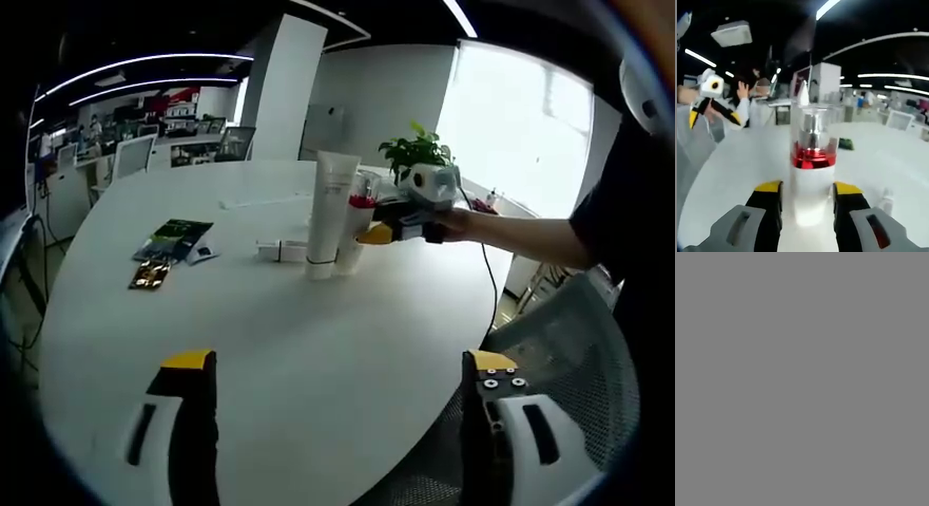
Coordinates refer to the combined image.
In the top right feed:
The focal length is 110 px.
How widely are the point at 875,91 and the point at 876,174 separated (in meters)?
5.078

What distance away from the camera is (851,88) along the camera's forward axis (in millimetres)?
4512

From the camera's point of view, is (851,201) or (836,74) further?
(836,74)

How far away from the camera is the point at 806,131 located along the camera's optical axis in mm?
83

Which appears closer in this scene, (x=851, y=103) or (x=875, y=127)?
(x=875, y=127)

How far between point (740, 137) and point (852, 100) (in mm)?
3213

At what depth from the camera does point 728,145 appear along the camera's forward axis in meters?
0.350

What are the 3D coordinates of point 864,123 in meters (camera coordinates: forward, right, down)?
(0.813, 0.503, -0.024)

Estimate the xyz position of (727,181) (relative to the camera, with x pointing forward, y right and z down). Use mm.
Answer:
(183, -170, 121)

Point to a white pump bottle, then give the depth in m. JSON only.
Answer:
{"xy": [811, 181], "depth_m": 0.082}

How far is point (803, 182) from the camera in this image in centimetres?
8.2

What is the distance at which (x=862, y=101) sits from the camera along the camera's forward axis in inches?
106.72

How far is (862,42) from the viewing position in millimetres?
2192

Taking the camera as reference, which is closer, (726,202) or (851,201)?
(851,201)

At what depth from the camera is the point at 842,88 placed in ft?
15.229

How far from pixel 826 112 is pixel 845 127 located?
0.636 m

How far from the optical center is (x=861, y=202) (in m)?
0.060

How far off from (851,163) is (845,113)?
11.382 feet
